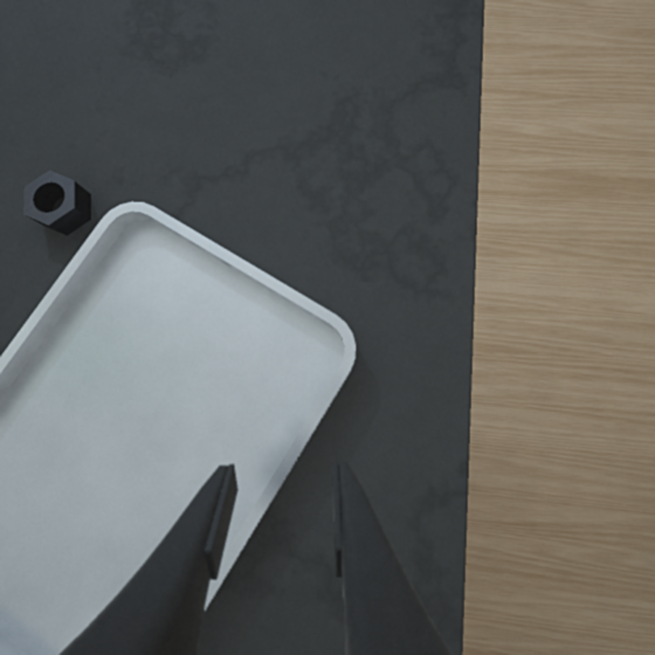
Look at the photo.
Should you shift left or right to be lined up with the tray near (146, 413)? left
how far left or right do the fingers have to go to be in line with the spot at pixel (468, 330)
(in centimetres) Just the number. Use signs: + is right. +9.9
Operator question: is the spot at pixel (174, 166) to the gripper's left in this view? yes
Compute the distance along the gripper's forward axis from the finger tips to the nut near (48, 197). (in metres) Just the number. 0.178
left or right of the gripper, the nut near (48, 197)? left
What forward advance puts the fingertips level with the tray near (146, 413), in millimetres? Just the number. 97
